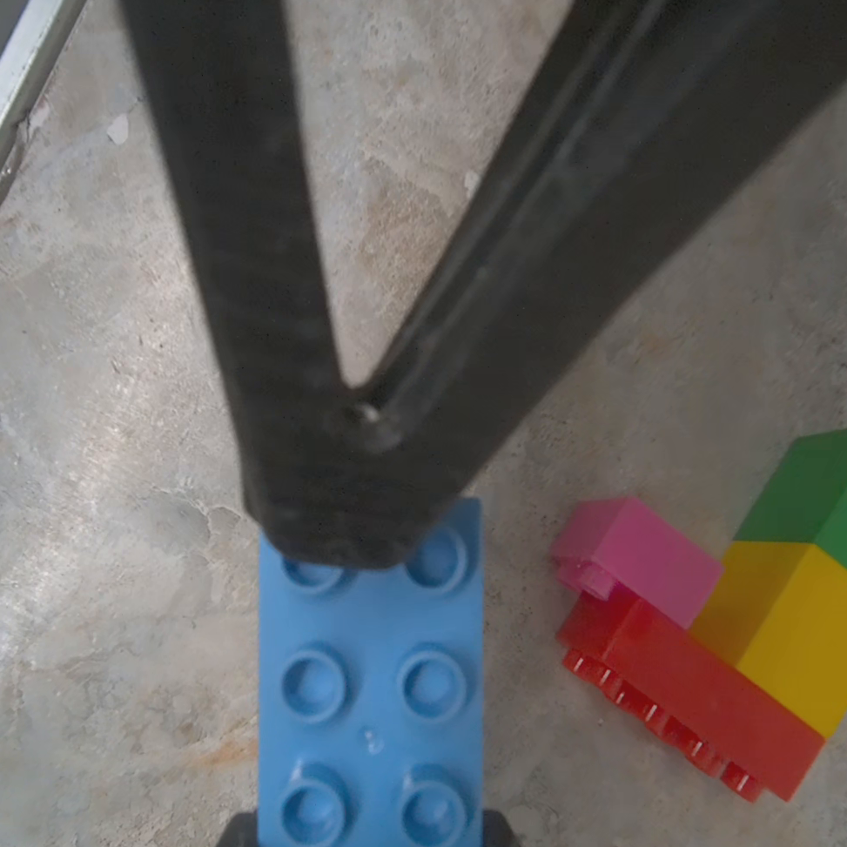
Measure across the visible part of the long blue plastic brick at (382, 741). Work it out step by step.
Physical span: about 3.3 cm
Opposite edges: (260, 741), (482, 742)
Apparent span = sqrt((482 - 260)^2 + (742 - 741)^2) = 222 px
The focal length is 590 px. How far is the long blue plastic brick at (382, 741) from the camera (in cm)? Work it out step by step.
Depth = focal length * physical span / apparent span = 590 * 3.3 / 222 = 8.8 cm
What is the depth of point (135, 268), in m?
0.184
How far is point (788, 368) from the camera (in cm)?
20.1
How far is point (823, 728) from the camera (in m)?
0.159
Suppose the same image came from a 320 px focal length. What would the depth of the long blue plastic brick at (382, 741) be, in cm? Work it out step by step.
Depth = focal length * physical span / apparent span = 320 * 3.3 / 222 = 4.8 cm
